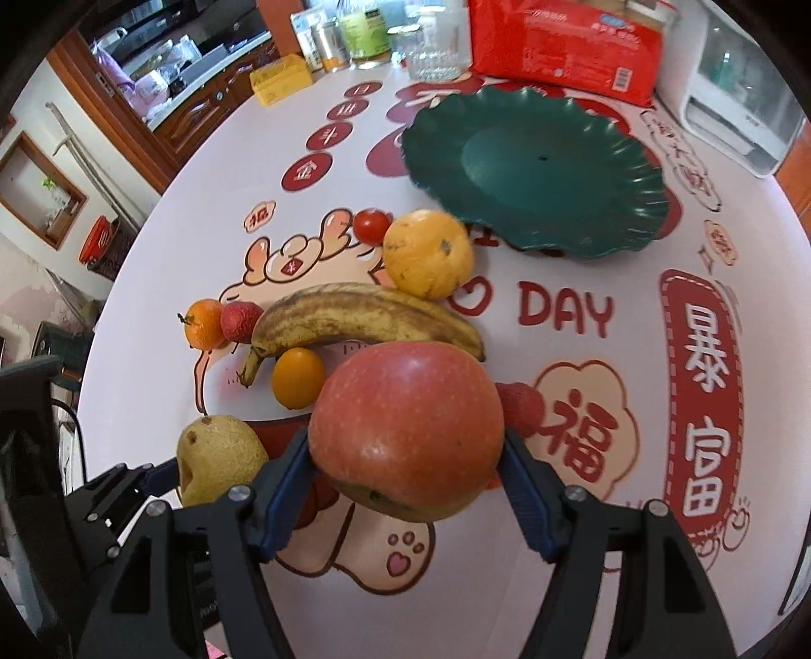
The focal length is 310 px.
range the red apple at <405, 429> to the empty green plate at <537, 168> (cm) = 24.9
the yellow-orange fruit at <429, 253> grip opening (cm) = 5.0
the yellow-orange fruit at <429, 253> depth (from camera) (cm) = 15.5
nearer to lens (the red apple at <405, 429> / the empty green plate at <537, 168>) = red apple
